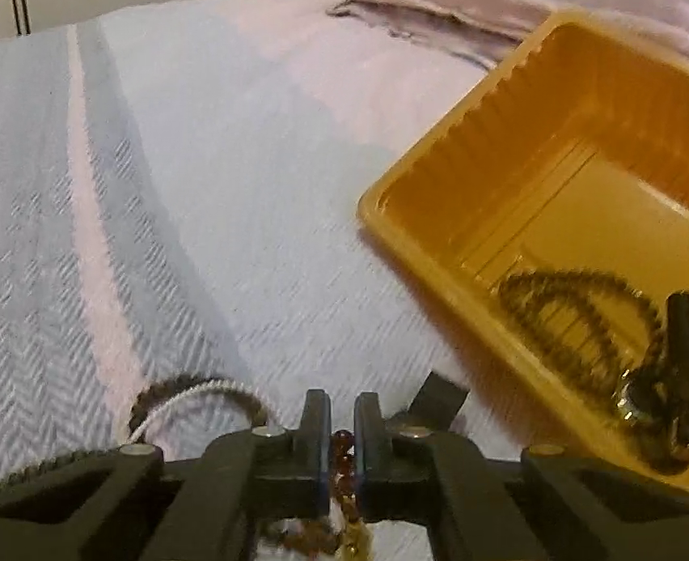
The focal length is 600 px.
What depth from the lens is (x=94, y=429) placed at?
0.256 meters

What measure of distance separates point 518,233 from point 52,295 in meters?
0.296

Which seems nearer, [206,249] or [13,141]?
[206,249]

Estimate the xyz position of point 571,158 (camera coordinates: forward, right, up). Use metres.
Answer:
(0.390, 0.156, 0.083)

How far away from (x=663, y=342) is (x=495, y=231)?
5.46 inches

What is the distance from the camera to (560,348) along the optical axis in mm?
322

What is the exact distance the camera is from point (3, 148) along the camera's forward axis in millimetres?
548

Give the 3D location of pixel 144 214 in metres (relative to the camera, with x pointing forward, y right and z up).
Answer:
(0.430, -0.148, 0.048)

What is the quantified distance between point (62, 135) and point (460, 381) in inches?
18.86

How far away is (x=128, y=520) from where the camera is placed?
7.8cm

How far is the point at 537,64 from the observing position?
1.236ft

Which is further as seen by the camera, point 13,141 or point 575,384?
point 13,141

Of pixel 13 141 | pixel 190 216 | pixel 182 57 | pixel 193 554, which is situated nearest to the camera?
pixel 193 554

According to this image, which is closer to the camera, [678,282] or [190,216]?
[678,282]

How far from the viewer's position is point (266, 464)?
101 millimetres

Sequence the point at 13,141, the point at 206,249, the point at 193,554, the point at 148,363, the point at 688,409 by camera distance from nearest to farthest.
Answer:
the point at 193,554, the point at 688,409, the point at 148,363, the point at 206,249, the point at 13,141

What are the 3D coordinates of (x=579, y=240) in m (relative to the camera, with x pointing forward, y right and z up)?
(0.359, 0.147, 0.025)

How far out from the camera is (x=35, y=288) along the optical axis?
1.108ft

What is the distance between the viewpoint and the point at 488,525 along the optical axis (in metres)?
0.072

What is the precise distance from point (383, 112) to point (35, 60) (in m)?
0.620

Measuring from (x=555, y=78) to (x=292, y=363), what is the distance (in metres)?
0.263

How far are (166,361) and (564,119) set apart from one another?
308 mm

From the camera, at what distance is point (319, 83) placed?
0.699 m
